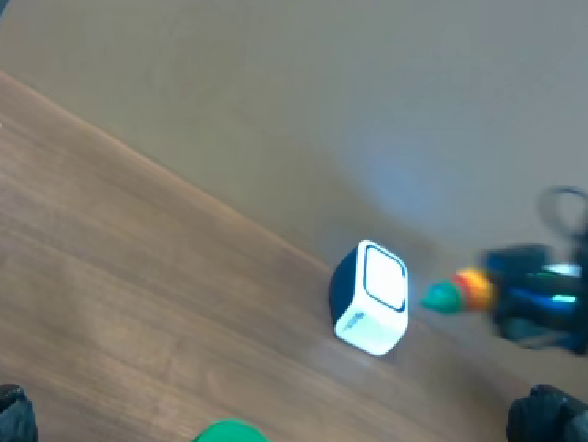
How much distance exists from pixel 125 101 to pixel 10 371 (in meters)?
0.388

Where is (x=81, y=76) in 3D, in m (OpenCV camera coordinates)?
(-0.263, -0.178, 0.626)

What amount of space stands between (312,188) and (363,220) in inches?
3.47

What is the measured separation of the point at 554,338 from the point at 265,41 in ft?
1.472

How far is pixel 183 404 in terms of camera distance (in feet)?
1.388

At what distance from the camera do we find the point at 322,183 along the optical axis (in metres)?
0.702

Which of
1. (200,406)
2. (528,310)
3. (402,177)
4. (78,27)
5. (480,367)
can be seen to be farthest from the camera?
(480,367)

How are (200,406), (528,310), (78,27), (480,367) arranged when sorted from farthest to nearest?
(480,367) > (78,27) > (528,310) > (200,406)

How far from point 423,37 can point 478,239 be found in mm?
304

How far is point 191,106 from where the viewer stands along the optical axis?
0.646 m

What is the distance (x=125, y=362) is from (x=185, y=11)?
1.297ft

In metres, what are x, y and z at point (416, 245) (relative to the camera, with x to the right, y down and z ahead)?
(0.180, 0.036, 0.754)

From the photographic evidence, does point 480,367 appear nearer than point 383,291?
No

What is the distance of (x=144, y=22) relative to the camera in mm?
594

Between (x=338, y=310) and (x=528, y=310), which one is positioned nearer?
(x=528, y=310)

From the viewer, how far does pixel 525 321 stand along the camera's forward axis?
0.550 m

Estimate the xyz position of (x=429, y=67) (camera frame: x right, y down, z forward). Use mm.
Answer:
(162, -184, 619)

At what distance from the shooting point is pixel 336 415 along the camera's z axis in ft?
1.743

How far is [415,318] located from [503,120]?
1.092 ft

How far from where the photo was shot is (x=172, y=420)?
0.405 metres

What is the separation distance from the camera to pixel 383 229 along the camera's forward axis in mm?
739

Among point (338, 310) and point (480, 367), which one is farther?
point (480, 367)

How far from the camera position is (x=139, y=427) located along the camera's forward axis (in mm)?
382
